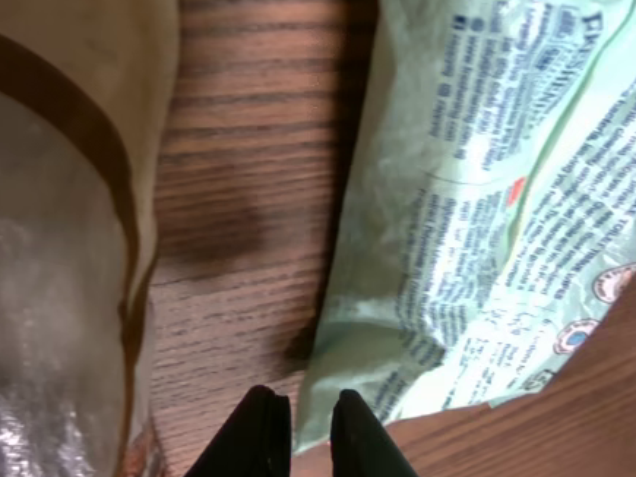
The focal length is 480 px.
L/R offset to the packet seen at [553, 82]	4cm right
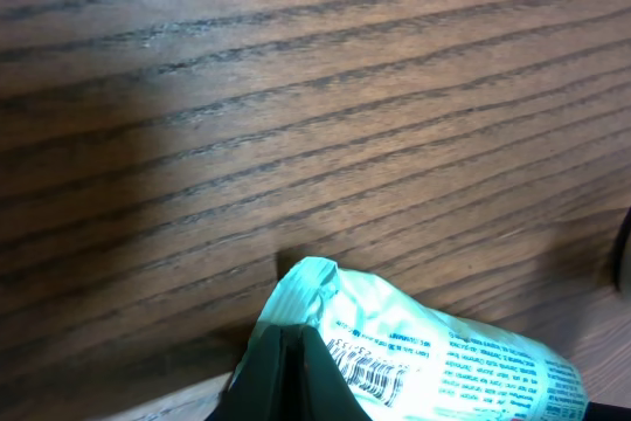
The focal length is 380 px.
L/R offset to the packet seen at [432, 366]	4cm right
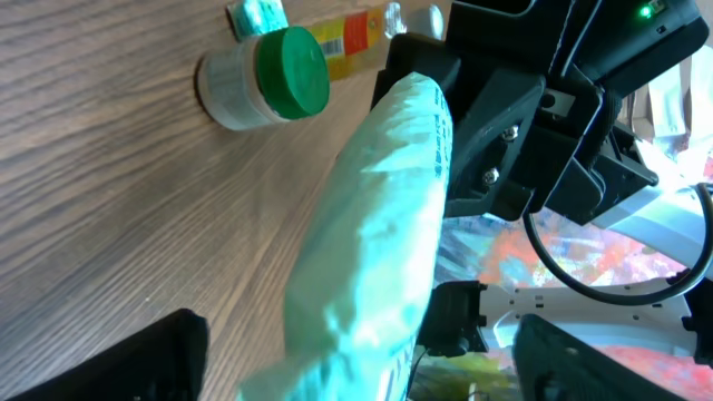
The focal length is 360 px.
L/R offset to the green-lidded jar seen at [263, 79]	7cm left
